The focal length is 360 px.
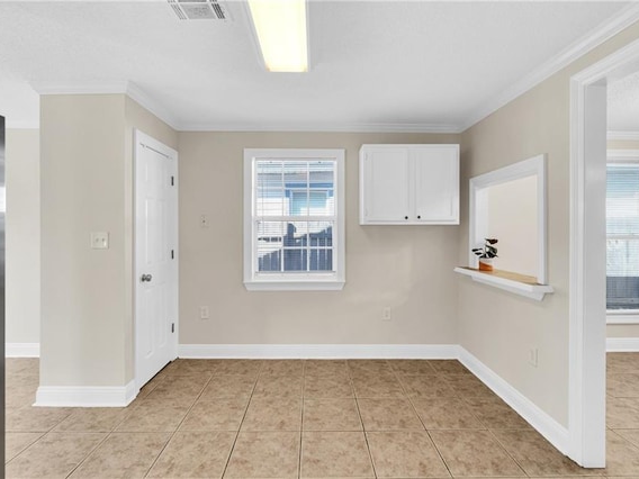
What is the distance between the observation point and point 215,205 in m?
3.80

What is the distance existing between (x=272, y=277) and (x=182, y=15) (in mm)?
2599

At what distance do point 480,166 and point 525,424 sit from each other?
7.11ft

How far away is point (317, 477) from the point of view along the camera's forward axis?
1977mm

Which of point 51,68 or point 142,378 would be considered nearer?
point 51,68

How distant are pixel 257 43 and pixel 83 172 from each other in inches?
71.4

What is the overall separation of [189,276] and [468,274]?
9.32 feet

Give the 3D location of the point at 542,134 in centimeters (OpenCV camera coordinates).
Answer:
(153, -72, 245)

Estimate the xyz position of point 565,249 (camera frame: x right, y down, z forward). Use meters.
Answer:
(1.53, 0.06, 2.24)

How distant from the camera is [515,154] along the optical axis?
279 centimetres

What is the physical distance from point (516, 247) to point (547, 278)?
1505mm

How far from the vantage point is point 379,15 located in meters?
1.85

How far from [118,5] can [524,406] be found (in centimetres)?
355

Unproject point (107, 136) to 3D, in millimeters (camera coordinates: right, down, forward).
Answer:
(-1637, -795, 2758)

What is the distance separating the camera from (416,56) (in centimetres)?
231

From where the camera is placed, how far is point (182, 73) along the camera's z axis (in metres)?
2.56

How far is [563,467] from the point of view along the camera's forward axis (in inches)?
81.5

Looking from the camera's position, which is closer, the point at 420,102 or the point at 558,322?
the point at 558,322

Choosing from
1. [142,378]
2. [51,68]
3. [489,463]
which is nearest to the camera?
[489,463]

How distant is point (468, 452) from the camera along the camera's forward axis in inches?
86.8

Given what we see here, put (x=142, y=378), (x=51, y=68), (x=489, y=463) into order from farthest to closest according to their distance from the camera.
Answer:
(x=142, y=378) → (x=51, y=68) → (x=489, y=463)

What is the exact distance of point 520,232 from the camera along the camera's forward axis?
148 inches

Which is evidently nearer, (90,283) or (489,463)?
(489,463)
